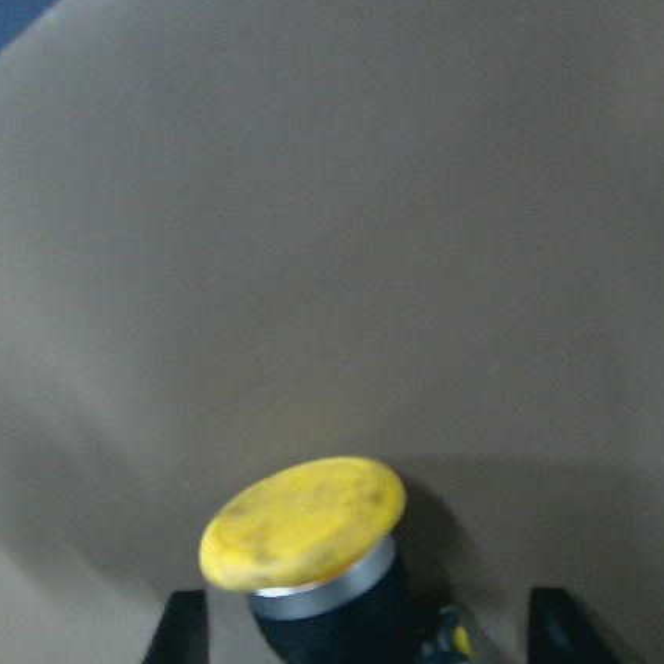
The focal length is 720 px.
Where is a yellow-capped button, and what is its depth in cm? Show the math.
Location: (315, 517)
Endpoints: (201, 550), (404, 499)
Apparent span = sqrt((404 - 201)**2 + (550 - 499)**2) = 209 px
Physical span ~ 3.9 cm
Depth = focal length * physical span / apparent span = 720 * 3.9 / 209 = 13.4 cm
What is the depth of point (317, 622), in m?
0.127
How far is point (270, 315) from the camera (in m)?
0.144
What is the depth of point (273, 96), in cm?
13.7
